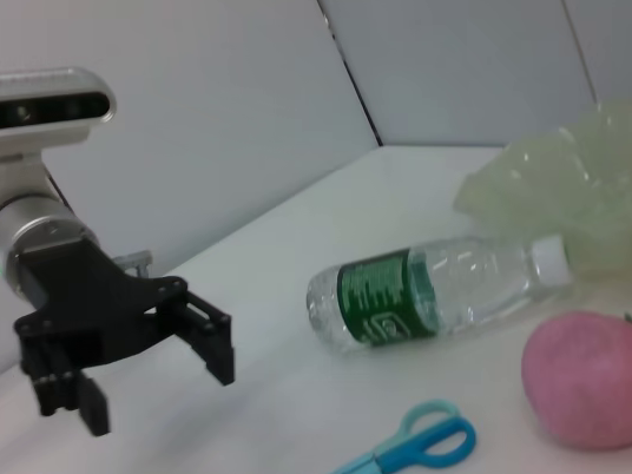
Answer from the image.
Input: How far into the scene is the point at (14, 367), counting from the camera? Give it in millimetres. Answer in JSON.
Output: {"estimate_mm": 831}
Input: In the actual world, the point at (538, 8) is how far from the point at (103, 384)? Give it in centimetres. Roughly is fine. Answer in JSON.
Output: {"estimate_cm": 52}
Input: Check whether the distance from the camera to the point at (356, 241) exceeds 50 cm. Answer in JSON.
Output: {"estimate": true}
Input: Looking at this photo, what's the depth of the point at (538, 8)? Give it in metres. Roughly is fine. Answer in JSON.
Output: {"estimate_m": 0.64}
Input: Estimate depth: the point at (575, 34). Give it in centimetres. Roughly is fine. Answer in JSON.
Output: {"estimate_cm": 62}
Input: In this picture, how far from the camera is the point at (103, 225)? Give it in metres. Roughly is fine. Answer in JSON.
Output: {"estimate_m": 0.89}
